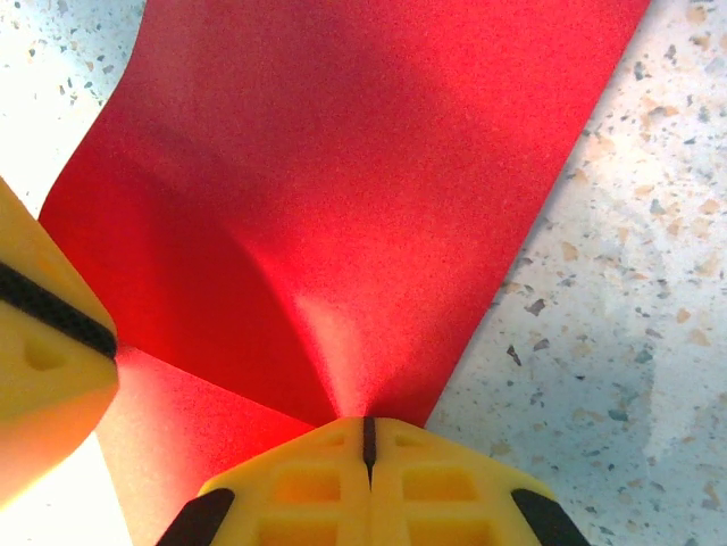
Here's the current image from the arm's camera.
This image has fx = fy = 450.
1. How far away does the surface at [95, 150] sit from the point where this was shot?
10.4 centimeters
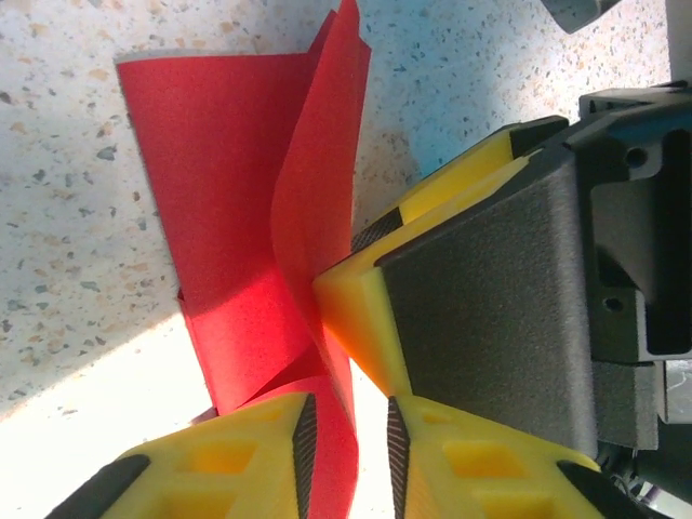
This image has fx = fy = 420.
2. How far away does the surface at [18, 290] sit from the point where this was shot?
9.5 centimeters
